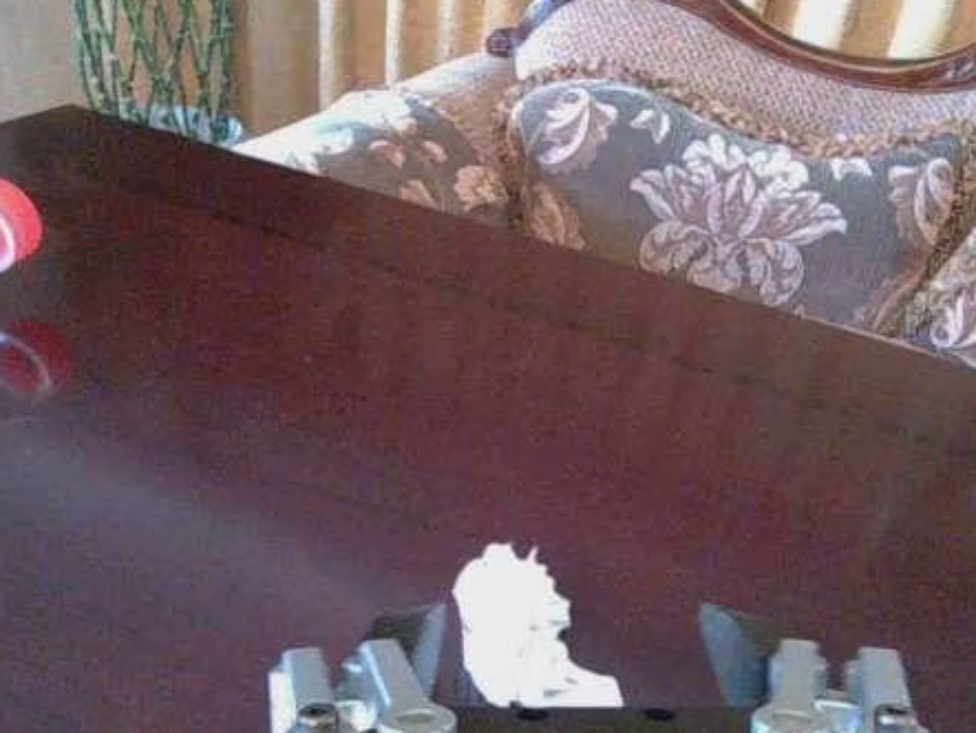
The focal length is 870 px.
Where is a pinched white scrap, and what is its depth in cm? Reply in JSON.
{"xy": [511, 603], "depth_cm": 23.6}
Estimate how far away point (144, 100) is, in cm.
182.9
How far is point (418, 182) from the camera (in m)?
1.182
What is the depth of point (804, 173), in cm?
126.2
